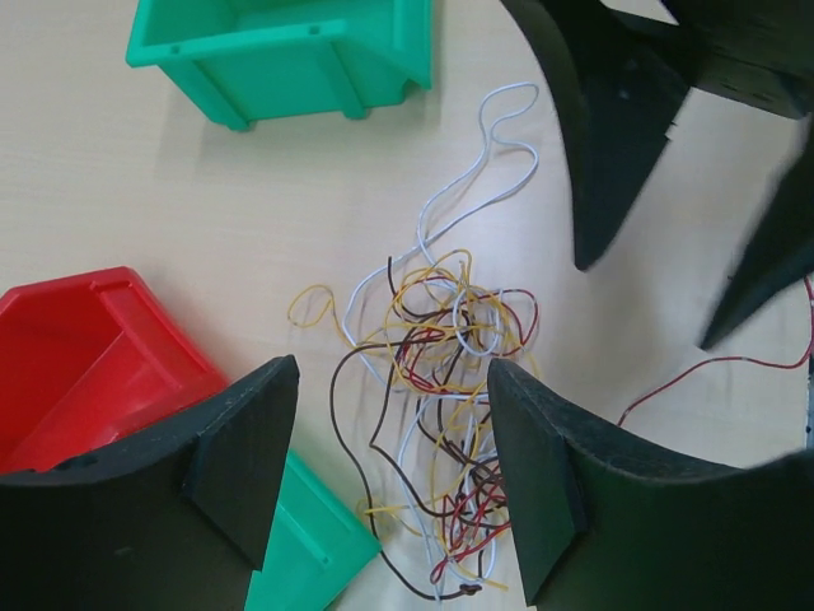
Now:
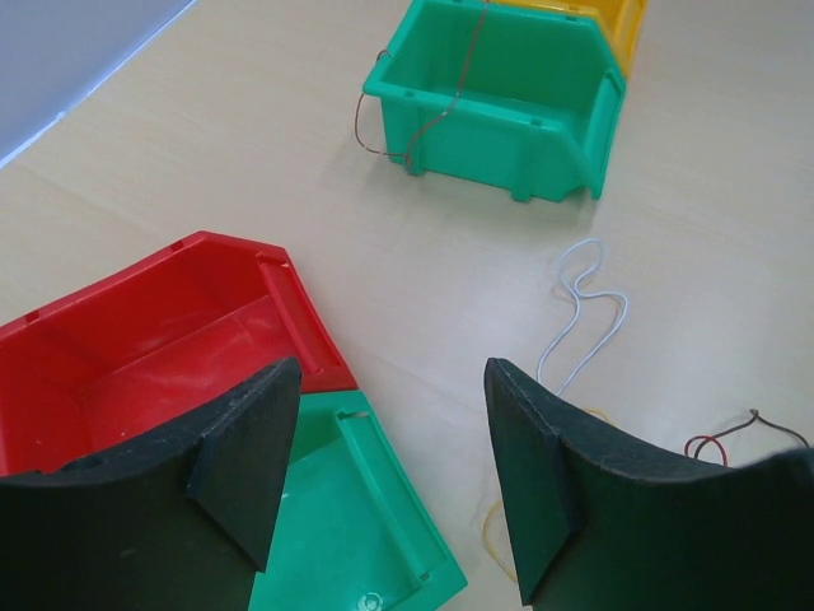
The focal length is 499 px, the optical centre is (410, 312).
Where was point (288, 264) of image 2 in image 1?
[132, 282]
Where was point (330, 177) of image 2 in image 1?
[163, 166]
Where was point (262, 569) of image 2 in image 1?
on the gripper
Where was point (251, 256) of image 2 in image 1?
[87, 291]
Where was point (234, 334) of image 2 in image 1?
[118, 367]
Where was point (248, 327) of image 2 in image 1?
[129, 356]
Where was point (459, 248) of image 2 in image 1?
[310, 196]
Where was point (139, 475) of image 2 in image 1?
on the gripper
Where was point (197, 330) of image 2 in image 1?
[83, 376]
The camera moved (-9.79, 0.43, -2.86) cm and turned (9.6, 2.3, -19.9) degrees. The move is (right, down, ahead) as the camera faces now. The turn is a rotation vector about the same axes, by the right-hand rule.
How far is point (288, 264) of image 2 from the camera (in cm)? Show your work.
Match in image 1: (132, 282)
Lens distortion: small
With the camera's turn undone = (132, 282) rotated by (-9.6, -2.3, 19.9) degrees = (122, 267)
Disparity in x = 122 - 288 = -166 px
Pixels from centre = 122 - 410 = -288 px
Depth = (focal length * move right - pixels from centre * move ahead) / disparity = (499 * (-9.79) - (-288) * (-2.86)) / (-166) = (-4885.21 - 823.68) / (-166) = -5708.89 / (-166) = 34.4 cm
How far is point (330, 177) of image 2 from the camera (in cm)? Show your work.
Match in image 1: (163, 166)
Lens distortion: small
With the camera's turn undone = (163, 166) rotated by (-9.6, -2.3, 19.9) degrees = (199, 174)
Disparity in x = 199 - 330 = -131 px
Pixels from centre = 199 - 410 = -211 px
Depth = (focal length * move right - pixels from centre * move ahead) / disparity = (499 * (-9.79) - (-211) * (-2.86)) / (-131) = (-4885.21 - 603.46) / (-131) = -5488.67 / (-131) = 41.9 cm
